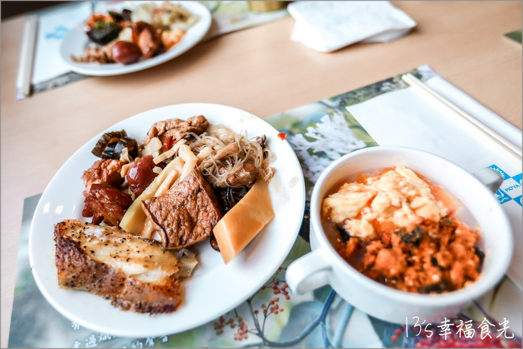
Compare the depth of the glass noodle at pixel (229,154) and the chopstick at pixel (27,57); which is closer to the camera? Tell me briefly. The glass noodle is in front.
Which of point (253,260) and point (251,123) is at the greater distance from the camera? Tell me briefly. Point (251,123), I'd say.
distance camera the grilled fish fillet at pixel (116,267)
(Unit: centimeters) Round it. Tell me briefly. Roughly 25 cm.
